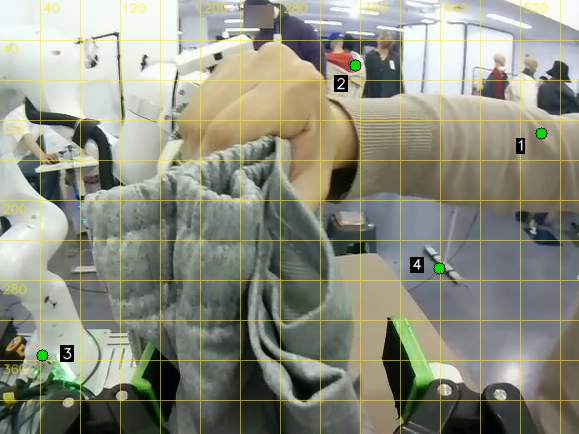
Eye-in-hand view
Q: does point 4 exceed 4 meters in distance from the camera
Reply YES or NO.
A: NO.
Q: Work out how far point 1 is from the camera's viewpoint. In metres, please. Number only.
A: 0.30
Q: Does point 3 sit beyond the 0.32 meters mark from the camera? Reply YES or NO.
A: YES.
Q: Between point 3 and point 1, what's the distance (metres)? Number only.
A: 0.97
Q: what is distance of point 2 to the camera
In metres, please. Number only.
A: 3.84
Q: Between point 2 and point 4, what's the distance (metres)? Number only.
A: 2.52
